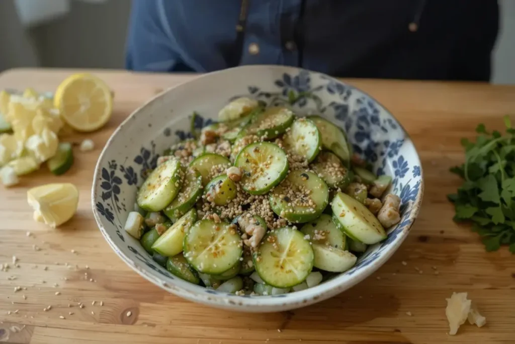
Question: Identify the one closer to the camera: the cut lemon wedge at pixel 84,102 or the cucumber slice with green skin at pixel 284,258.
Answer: cucumber slice with green skin

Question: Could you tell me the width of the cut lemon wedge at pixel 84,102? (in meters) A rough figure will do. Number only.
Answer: 0.05

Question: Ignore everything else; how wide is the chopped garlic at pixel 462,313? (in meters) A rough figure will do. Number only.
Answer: 0.03

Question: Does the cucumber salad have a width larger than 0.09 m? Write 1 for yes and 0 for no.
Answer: 1

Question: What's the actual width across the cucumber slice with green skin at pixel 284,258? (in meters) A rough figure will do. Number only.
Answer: 0.04

